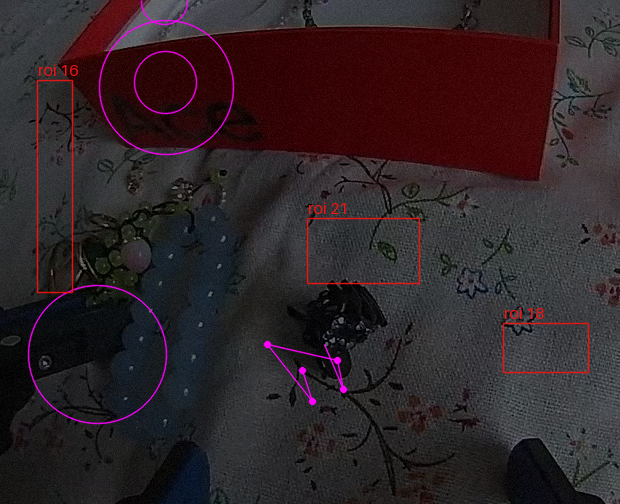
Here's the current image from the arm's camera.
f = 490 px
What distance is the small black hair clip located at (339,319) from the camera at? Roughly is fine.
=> About 124 millimetres.
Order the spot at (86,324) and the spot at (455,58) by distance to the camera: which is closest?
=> Should be the spot at (455,58).
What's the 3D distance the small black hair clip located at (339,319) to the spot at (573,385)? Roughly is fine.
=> Roughly 68 millimetres.
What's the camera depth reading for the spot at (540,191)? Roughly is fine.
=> Estimated at 144 millimetres.
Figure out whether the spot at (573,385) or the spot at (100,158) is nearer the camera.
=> The spot at (573,385), I think.
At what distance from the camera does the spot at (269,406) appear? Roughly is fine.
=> That's 135 millimetres.
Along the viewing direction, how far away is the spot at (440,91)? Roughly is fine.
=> I'd estimate 131 millimetres.
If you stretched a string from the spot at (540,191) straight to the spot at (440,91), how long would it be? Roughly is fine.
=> Roughly 46 millimetres in a straight line.
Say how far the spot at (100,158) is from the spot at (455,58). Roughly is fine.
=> Around 165 millimetres.
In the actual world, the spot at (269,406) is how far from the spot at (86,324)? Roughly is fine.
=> Roughly 67 millimetres.
